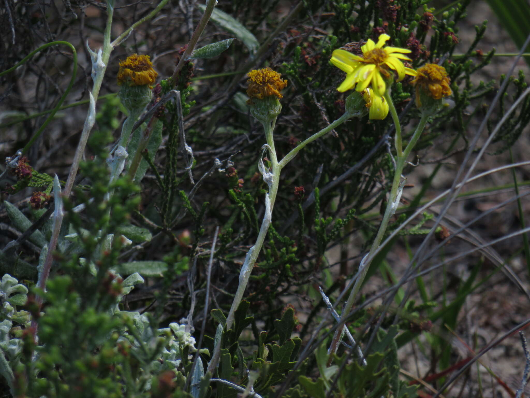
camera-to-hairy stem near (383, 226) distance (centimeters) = 31
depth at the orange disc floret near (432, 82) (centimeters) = 31
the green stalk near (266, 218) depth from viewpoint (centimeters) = 31
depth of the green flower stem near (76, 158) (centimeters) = 32
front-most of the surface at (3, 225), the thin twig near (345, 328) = thin twig near (345, 328)
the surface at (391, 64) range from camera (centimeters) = 30
